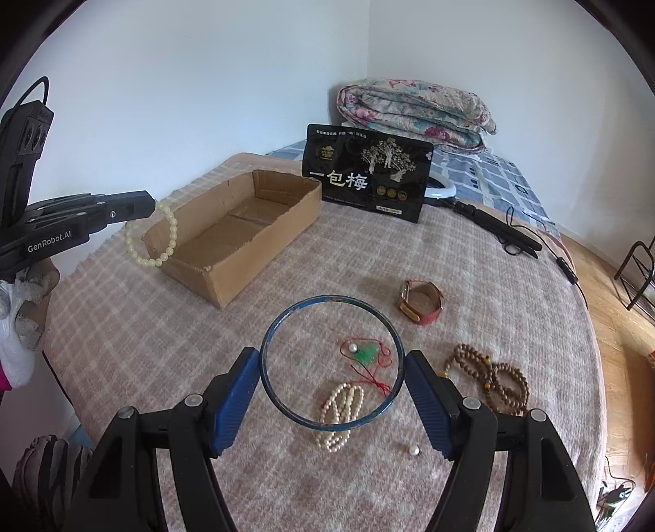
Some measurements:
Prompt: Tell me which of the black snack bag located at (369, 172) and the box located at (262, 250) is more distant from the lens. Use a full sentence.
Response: When the black snack bag located at (369, 172) and the box located at (262, 250) are compared by camera distance, the farther is the black snack bag.

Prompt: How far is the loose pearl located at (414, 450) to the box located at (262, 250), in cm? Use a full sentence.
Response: The loose pearl located at (414, 450) and the box located at (262, 250) sit about 27.7 centimetres from each other.

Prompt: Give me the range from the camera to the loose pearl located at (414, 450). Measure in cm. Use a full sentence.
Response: From the lens, the loose pearl located at (414, 450) is about 17.5 centimetres away.

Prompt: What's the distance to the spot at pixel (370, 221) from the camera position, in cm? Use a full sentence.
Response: The spot at pixel (370, 221) sits 42.8 centimetres from the camera.

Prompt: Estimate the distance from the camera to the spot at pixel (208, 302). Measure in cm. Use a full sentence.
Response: The z-distance from the camera to the spot at pixel (208, 302) is 28.8 centimetres.

